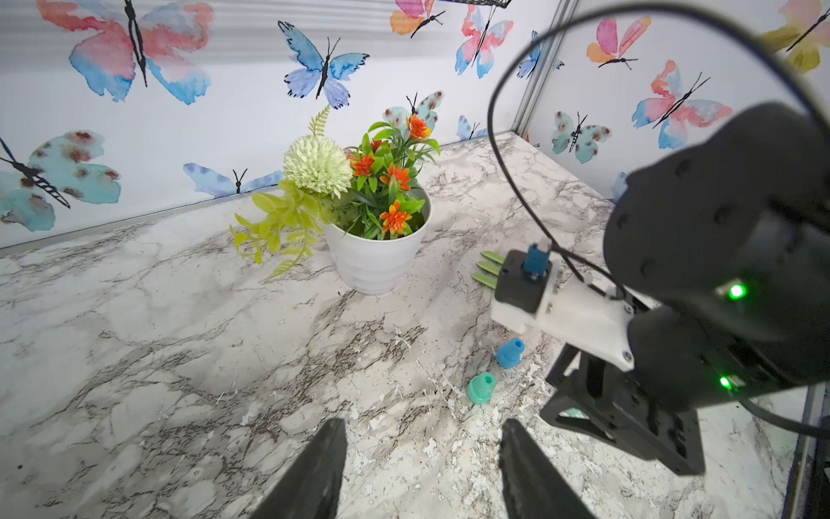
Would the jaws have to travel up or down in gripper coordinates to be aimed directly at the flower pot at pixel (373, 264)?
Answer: down
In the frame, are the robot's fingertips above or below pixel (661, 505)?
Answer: above
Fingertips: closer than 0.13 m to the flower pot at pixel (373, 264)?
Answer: no
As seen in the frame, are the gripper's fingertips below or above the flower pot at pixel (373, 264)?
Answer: below
